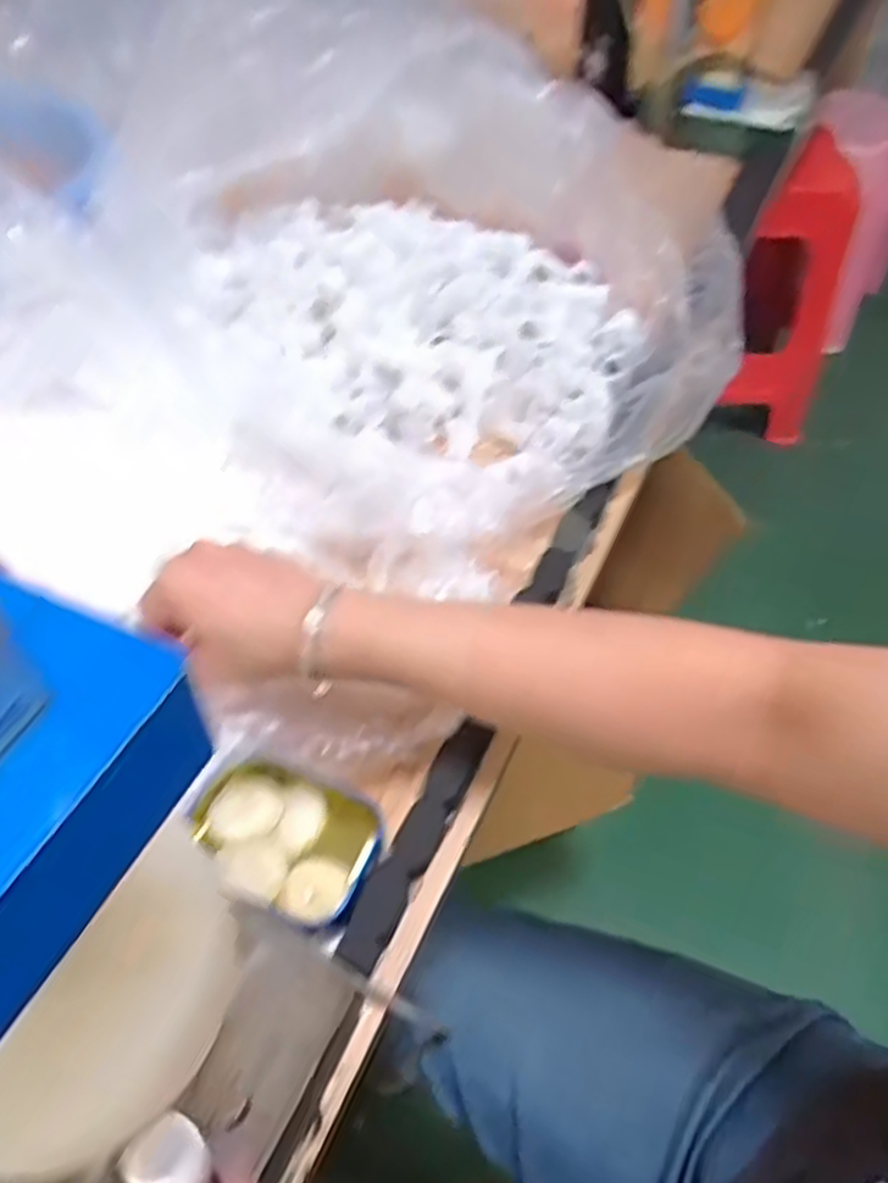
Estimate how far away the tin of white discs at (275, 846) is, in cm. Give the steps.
Edges: (199, 796), (366, 881)
Actual span ≈ 9.3 cm
Apparent span = sqrt((366 - 199)^2 + (881 - 796)^2) = 187 px
Focal length ≈ 810 px
Distance = focal length * actual span / apparent span = 810 * 9.3 / 187 = 40.3 cm
